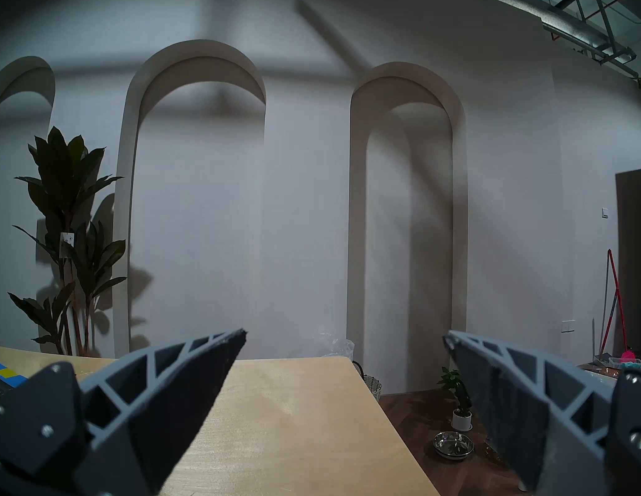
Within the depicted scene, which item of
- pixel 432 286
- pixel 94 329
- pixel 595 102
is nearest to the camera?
pixel 94 329

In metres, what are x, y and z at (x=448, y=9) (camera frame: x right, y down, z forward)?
(0.901, -1.728, 1.879)

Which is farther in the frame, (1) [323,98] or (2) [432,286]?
(2) [432,286]

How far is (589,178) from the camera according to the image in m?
2.265

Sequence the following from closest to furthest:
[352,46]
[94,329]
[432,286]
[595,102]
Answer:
1. [94,329]
2. [352,46]
3. [432,286]
4. [595,102]

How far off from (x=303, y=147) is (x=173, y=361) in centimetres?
175.0

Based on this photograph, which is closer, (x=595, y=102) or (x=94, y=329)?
(x=94, y=329)

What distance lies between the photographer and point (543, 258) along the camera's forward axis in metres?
1.933

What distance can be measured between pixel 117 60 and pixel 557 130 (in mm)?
3029

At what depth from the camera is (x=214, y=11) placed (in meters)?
1.652

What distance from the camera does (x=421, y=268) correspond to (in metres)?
2.013

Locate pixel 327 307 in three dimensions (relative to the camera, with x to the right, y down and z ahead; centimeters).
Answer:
(3.7, 34.3, 172.9)

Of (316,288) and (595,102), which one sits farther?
(595,102)

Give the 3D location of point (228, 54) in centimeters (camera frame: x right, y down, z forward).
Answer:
(-57.2, -118.1, 174.8)

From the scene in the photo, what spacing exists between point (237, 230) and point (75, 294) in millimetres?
934

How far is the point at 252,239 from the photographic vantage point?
185.1 centimetres

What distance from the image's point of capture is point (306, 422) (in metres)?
0.395

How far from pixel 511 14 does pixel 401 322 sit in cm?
257.4

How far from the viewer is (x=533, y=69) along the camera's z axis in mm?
1967

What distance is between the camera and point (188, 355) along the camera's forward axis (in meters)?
0.080

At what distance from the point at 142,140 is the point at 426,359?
232.2cm

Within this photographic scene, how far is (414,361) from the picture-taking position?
199.9cm

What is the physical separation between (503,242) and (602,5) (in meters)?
3.143
